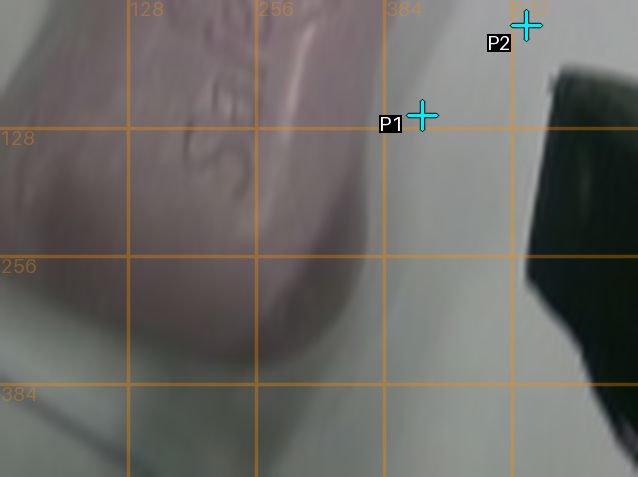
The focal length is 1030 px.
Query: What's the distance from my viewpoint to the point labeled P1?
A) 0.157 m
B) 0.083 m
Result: A
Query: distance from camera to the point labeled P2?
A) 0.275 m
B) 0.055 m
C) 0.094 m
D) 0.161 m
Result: D
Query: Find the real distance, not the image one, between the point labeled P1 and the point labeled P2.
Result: 0.022 m.
